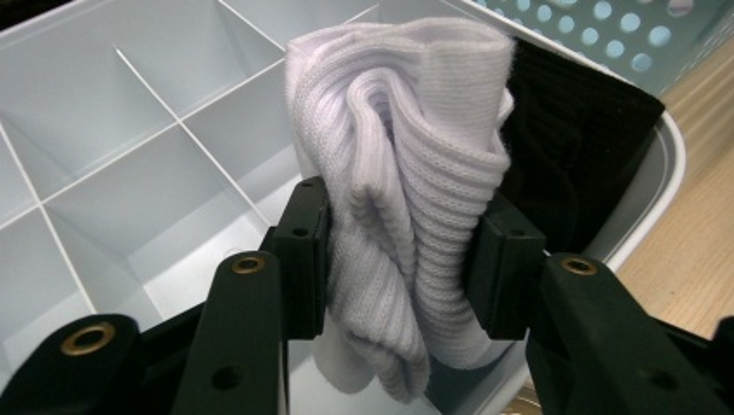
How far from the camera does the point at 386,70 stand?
8.8cm

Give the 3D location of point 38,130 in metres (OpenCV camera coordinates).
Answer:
(-0.172, -0.040, 0.195)

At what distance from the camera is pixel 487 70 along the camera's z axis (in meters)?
0.075

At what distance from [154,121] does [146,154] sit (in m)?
0.082

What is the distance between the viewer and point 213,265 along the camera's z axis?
0.614 feet

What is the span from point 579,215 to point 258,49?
0.584ft

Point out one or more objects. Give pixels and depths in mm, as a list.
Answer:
- rolled white ribbed sock [407, 165]: 85 mm
- black sock [577, 146]: 119 mm

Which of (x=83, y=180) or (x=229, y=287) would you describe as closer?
(x=229, y=287)

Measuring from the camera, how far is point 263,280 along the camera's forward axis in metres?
0.066

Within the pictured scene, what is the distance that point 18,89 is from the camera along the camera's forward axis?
0.594ft

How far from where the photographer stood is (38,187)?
15.4 centimetres

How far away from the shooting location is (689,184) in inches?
7.79

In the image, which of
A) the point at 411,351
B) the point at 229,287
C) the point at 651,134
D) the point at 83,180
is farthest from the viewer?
the point at 83,180

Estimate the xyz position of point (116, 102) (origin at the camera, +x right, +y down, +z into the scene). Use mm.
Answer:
(-141, -59, 211)

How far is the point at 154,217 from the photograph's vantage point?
187 mm

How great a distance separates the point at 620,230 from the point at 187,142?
0.570 feet

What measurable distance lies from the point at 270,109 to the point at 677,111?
0.238 metres

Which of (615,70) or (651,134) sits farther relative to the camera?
(615,70)
